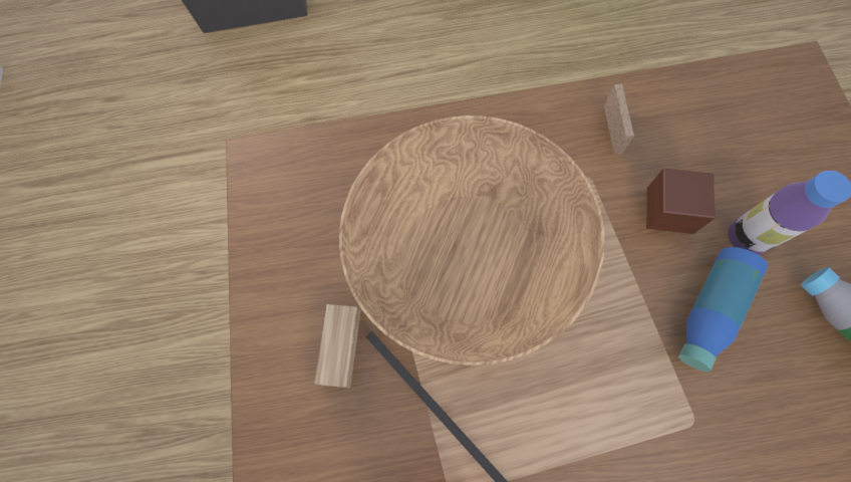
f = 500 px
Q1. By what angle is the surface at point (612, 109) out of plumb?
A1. 0 deg

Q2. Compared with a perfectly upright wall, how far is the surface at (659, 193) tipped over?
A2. 2 deg

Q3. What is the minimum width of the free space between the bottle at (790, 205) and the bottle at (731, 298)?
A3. 0.019 m

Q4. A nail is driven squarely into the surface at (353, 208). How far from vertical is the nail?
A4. 79 deg

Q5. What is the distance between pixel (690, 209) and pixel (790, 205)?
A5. 0.083 m

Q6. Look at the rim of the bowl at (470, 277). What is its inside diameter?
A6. 0.247 m

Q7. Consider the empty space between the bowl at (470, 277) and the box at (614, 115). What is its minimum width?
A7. 0.101 m

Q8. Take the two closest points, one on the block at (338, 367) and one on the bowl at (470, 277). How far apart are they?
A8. 0.034 m

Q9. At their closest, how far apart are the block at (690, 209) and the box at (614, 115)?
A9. 0.050 m

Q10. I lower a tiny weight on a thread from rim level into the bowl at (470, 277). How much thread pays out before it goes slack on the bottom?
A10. 0.088 m

